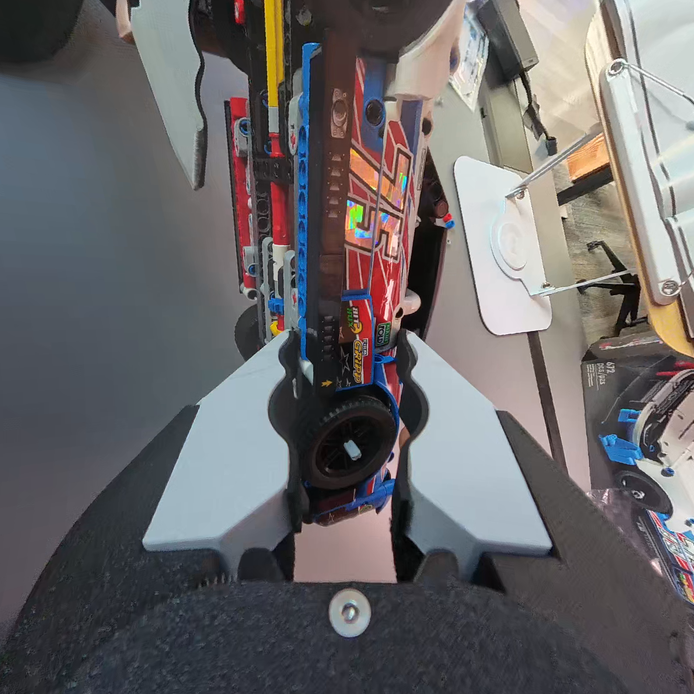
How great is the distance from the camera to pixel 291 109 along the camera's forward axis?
0.115 meters

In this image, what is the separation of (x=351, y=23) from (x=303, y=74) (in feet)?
0.055

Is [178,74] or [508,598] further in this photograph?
[178,74]

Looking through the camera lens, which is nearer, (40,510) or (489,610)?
(489,610)

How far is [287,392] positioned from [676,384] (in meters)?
0.557

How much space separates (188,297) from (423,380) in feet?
0.640

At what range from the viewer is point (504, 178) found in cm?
49.5

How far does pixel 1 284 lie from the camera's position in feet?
0.627

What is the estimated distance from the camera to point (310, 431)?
4.77 inches

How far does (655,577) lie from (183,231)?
0.645 m

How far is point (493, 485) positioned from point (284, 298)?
0.109 metres

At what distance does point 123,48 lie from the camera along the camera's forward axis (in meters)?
0.249

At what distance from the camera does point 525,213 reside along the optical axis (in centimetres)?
51.0

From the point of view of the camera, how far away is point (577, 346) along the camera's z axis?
21.65 inches

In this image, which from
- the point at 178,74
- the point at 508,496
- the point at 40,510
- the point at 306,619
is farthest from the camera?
the point at 40,510

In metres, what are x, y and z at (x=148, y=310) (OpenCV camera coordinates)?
(-0.126, -0.022, 0.227)

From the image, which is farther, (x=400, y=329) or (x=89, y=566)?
(x=400, y=329)

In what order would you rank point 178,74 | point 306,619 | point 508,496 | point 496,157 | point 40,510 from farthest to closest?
1. point 496,157
2. point 40,510
3. point 178,74
4. point 508,496
5. point 306,619

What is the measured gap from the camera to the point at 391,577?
290 mm

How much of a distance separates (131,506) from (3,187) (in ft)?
0.751

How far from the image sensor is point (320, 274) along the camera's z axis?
0.116 meters

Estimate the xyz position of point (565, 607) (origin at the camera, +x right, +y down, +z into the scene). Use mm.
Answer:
(33, 40, 51)

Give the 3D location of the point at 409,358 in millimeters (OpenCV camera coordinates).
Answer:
(21, 5, 118)
